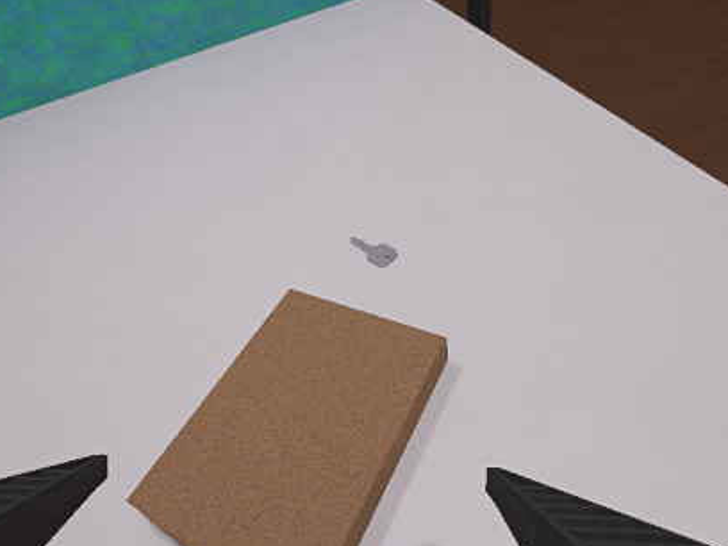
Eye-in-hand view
Is it more than 57 centimeters from the camera to the key at (377, 252)? Reply YES or NO.
NO
Give me the direct distance from the key at (377, 252) to pixel (470, 13). I need it in centimeters.
124 centimeters
For the log: distance between pixel (352, 275) and pixel (500, 156)? I need it in centimeters.
18 centimeters
I'm trying to tell which is farther from the camera, pixel (500, 156) or the box at (295, 445).
pixel (500, 156)
Distance of pixel (215, 332) relative to the box at (295, 445)? I need it in centimeters.
13 centimeters
Please report the distance between the lens and pixel (414, 232). I need it in centimeters.
37 centimeters
What is the distance between pixel (414, 232) and pixel (238, 325), measured point to point? I need it in centimeters.
15 centimeters
